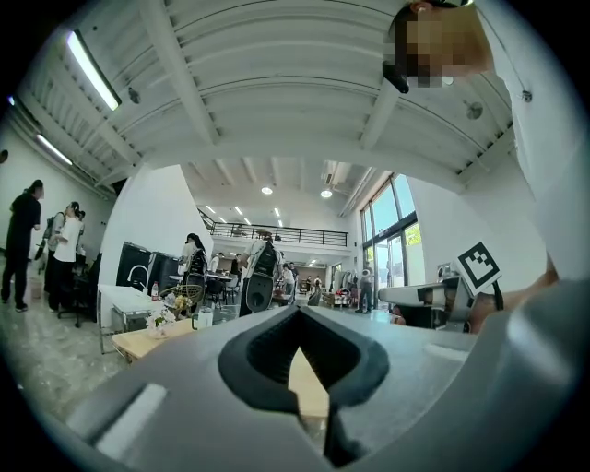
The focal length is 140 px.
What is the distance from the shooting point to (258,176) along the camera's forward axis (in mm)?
6890

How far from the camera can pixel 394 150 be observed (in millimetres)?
1377

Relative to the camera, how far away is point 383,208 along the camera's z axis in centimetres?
445.0

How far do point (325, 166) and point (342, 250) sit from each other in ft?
12.61

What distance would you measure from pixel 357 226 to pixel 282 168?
4.37m

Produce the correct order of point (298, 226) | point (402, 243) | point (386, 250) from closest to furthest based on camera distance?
point (402, 243)
point (386, 250)
point (298, 226)

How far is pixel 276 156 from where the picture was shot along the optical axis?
1512 millimetres

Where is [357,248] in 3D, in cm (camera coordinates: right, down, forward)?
(268.8, 51.4, 579.8)

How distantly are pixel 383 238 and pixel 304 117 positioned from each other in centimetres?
440.7

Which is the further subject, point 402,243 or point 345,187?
point 345,187

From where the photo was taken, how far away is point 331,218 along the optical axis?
7015 millimetres

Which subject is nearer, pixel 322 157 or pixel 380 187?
pixel 322 157

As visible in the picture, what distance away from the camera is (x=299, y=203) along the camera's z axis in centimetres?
719.2

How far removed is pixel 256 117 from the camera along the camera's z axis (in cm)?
124.9

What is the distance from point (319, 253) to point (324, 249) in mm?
314

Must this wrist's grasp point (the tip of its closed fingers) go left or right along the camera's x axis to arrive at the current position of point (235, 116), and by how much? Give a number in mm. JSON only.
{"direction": "left", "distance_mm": 696}

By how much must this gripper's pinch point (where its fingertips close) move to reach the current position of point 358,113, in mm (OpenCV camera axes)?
(642, -1341, 990)

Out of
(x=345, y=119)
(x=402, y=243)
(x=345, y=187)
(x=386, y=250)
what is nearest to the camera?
(x=345, y=119)

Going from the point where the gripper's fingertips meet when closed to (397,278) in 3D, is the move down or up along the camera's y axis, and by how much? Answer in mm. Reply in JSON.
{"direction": "down", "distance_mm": 1187}

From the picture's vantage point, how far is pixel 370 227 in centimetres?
543.6

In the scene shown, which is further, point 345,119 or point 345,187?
point 345,187

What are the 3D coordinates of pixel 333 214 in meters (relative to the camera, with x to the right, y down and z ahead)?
(1.946, -1.170, 7.054)

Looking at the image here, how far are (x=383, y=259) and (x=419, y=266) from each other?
1.72 metres

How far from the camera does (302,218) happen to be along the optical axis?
7.05 metres

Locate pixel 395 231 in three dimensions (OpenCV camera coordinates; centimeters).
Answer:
(298.4, -14.8, 367.9)

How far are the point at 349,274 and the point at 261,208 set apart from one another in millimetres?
5381

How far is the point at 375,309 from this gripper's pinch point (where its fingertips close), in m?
5.54
